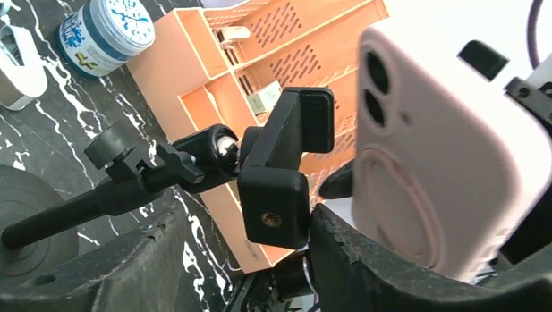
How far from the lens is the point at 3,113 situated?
11.39 inches

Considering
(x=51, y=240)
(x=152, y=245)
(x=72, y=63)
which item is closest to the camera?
(x=152, y=245)

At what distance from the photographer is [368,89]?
147 millimetres

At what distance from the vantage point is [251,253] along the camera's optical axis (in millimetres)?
495

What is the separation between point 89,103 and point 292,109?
0.28 m

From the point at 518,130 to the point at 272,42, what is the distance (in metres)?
0.64

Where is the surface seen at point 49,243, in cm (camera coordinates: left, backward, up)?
(16.2, -26.5, -6.3)

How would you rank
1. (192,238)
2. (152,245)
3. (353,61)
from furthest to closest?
(353,61)
(192,238)
(152,245)

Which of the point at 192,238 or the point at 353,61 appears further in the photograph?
the point at 353,61

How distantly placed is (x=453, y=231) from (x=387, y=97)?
1.96 inches

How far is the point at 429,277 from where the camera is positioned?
7.9 cm

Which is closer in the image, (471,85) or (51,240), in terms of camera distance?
(471,85)

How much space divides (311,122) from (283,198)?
0.07m

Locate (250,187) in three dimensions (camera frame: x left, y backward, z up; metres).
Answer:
(0.009, -0.129, -0.010)

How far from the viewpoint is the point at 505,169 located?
0.10 m

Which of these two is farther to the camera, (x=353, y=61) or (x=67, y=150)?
(x=353, y=61)

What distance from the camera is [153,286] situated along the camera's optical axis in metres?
0.10

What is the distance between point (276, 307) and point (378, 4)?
0.49 meters

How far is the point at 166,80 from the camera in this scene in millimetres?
438

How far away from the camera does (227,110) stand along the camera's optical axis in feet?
1.62

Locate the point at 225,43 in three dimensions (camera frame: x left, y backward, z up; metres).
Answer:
(0.089, -0.665, 0.194)

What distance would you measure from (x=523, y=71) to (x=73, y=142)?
0.66 m

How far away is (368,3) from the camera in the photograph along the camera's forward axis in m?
0.64
